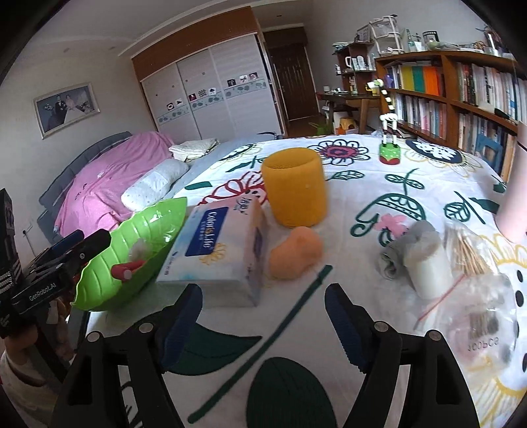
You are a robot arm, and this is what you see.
Operator: Pulling the white gauze roll toward the side edge of the photo it's closest to: right or left?
Robot: right
Operator: To crop the white gauze roll out of this picture while leaving the orange sponge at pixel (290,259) in, which edge, right or left, should the crop come from?
Robot: right
Operator: If a point cloud filter discards everything nearer than a cutoff distance, which of the orange sponge or the white gauze roll could survive while the other is cut?
Robot: the orange sponge
